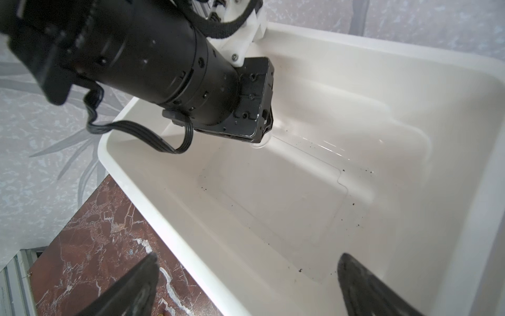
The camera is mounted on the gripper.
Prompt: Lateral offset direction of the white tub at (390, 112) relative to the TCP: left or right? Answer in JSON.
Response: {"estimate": "right"}

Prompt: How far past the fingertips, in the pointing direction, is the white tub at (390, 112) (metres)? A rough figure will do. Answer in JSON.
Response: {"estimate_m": 0.12}

